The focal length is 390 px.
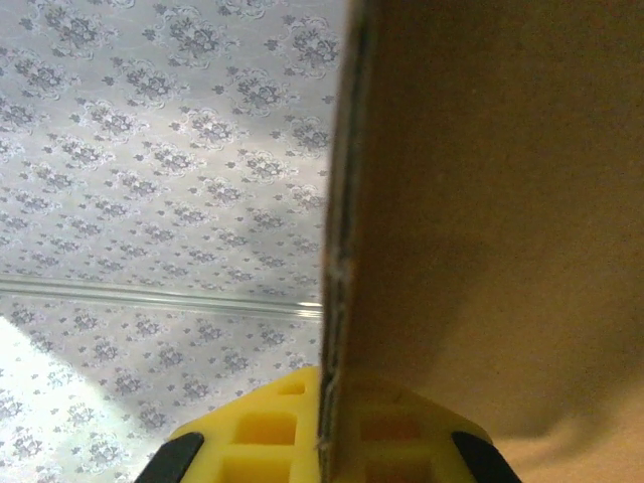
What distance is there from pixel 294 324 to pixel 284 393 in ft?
2.520

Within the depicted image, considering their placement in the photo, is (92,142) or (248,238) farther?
(248,238)

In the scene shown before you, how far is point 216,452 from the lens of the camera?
60mm

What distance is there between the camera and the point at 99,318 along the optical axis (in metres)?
0.817

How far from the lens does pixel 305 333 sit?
82.1 centimetres

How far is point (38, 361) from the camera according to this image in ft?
2.482

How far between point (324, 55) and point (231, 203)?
281mm

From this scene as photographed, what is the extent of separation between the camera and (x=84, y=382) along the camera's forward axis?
0.736 meters

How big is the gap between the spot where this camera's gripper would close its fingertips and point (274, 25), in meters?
0.403

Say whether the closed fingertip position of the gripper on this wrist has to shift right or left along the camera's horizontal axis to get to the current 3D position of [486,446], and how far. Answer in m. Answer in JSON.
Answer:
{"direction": "right", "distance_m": 0.024}

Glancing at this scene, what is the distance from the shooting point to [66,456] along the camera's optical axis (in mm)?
661

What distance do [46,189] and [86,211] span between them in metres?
0.063

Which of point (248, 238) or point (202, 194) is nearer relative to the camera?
point (202, 194)

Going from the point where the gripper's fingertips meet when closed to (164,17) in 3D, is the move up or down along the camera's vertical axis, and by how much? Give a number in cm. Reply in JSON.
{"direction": "up", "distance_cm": 26.6}

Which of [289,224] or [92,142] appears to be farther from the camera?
[289,224]

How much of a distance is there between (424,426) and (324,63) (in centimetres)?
42.7

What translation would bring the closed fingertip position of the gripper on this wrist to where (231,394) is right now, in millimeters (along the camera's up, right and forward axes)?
(-253, -173, 644)

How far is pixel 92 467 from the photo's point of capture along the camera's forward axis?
25.69 inches

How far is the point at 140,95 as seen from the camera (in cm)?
47.2

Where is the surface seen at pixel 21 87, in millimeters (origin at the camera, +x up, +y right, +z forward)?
(188, -367, 473)

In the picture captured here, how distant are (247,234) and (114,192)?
0.711ft

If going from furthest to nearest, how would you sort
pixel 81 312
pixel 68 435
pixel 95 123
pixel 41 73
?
pixel 81 312 → pixel 68 435 → pixel 95 123 → pixel 41 73

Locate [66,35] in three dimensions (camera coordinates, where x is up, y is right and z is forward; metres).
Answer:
(0.223, -0.278, 0.421)

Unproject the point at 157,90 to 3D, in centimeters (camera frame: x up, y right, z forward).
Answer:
(18.1, -19.8, 46.6)

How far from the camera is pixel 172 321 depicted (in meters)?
0.822

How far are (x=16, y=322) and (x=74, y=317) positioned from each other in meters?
0.114

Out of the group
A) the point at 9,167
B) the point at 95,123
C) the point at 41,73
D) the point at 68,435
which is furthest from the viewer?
the point at 68,435
